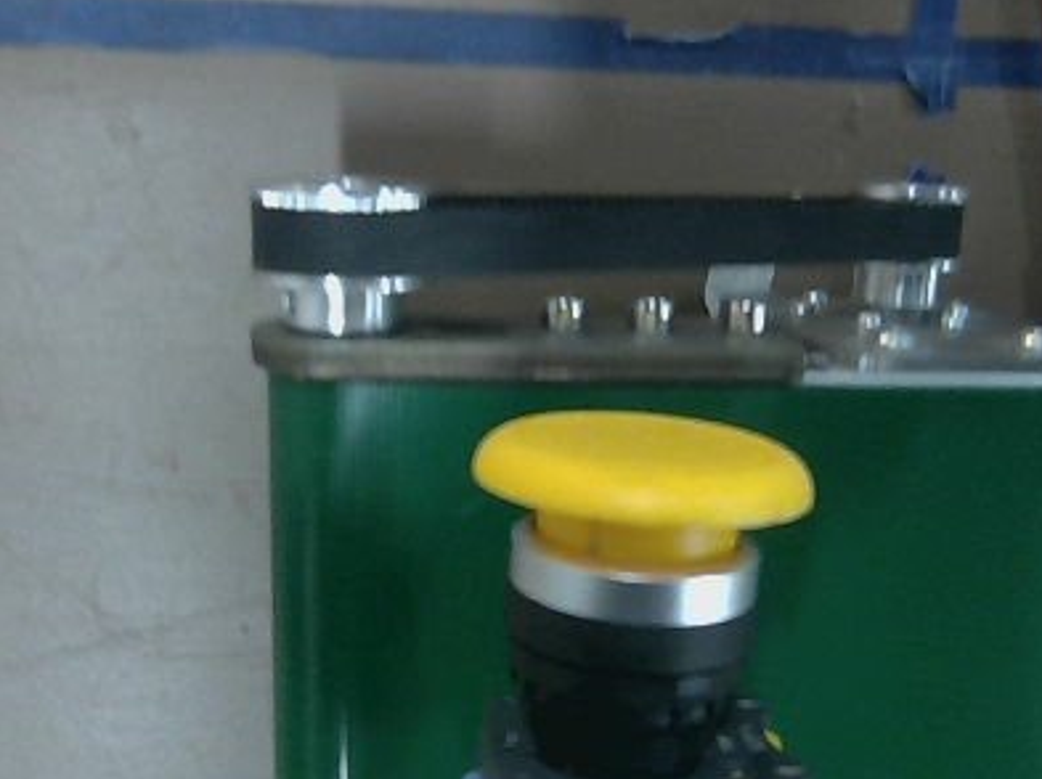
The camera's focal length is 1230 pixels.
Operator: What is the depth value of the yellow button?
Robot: 139 mm.
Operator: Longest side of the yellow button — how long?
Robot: 40 mm.
